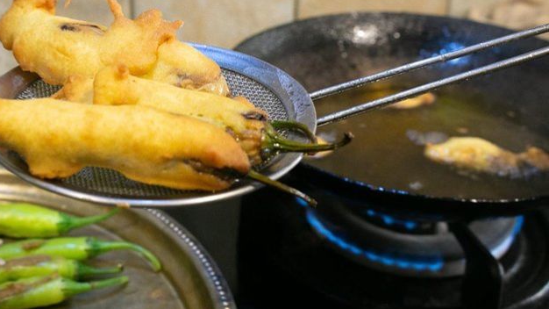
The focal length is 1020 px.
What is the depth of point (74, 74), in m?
0.42
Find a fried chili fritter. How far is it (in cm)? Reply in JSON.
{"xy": [99, 44], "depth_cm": 42.4}
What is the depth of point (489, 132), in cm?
61.5
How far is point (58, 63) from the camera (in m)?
0.42
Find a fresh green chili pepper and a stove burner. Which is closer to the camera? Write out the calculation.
Fresh green chili pepper: at (21, 272), depth ≈ 50.8 cm
Stove burner: at (407, 241), depth ≈ 56.2 cm
Depths: 50.8 < 56.2
Closer to the camera: fresh green chili pepper
